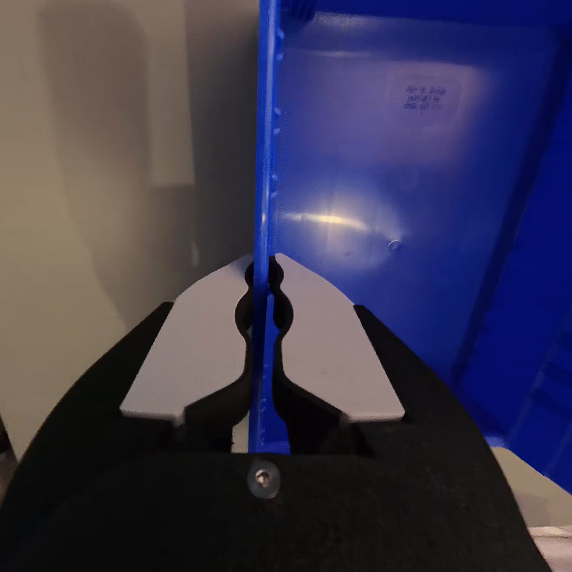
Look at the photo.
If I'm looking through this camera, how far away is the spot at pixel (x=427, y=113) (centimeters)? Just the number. 18.3
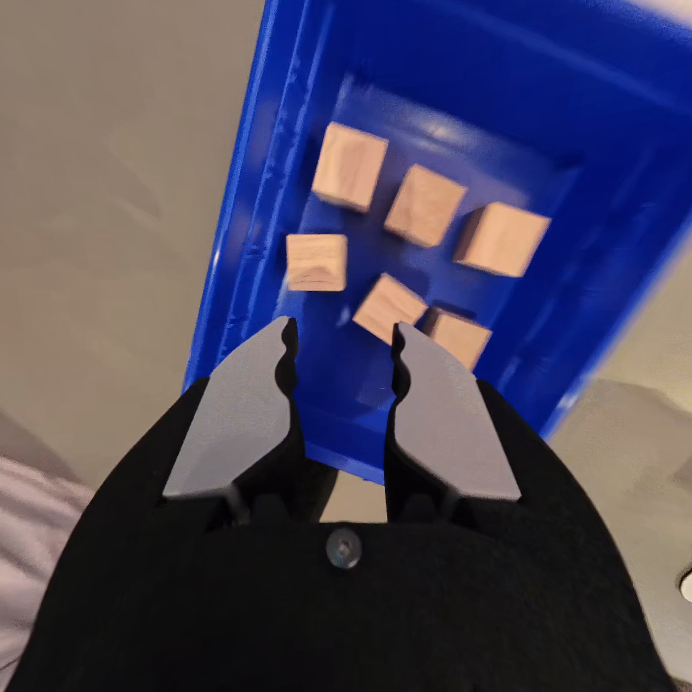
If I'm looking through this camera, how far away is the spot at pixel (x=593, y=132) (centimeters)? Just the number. 17.4
